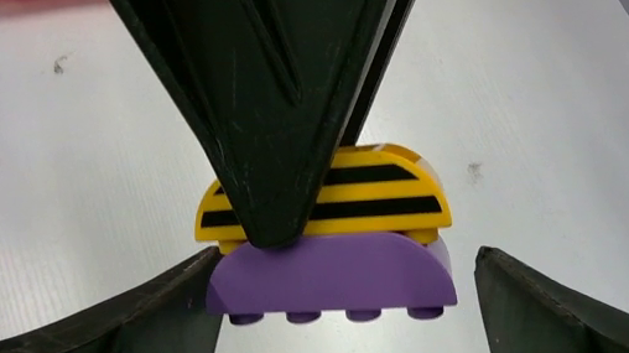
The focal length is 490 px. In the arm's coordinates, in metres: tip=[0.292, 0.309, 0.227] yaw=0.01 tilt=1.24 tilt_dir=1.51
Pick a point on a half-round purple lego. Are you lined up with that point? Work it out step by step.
Half-round purple lego: pixel (329, 276)
Going straight down, the gripper lands at: (349, 257)
Offset right in the picture ≈ -0.010 m
Offset up in the picture ≈ -0.011 m
Picture right, in the arm's axes = (cos(yaw), sin(yaw)) = (cos(0.01), sin(0.01)) = (1.000, 0.010)
Picture up, in the arm's axes = (-sin(yaw), cos(yaw)) = (-0.010, 1.000)
Move = offset right × picture right + offset up × picture up = -0.010 × (1.000, 0.010) + (-0.011) × (-0.010, 1.000) = (-0.010, -0.011) m
New position = tip + move = (0.292, 0.309) + (-0.010, -0.011) = (0.282, 0.298) m
Length of the move = √((-0.010)² + (-0.011)²) = 0.015 m
Lined up (within 0.02 m)? 0.015 < 0.02, so yes
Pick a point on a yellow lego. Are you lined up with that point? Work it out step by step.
Yellow lego: pixel (367, 190)
Going straight down, the gripper lands at: (349, 257)
Offset right in the picture ≈ -0.003 m
Offset up in the picture ≈ 0.006 m
Picture right, in the arm's axes = (cos(yaw), sin(yaw)) = (cos(0.01), sin(0.01)) = (1.000, 0.010)
Picture up, in the arm's axes = (-sin(yaw), cos(yaw)) = (-0.010, 1.000)
Move = offset right × picture right + offset up × picture up = -0.003 × (1.000, 0.010) + 0.006 × (-0.010, 1.000) = (-0.003, 0.006) m
New position = tip + move = (0.292, 0.309) + (-0.003, 0.006) = (0.289, 0.315) m
Length of the move = √((-0.003)² + 0.006²) = 0.007 m
Lined up (within 0.02 m)? 0.007 < 0.02, so yes
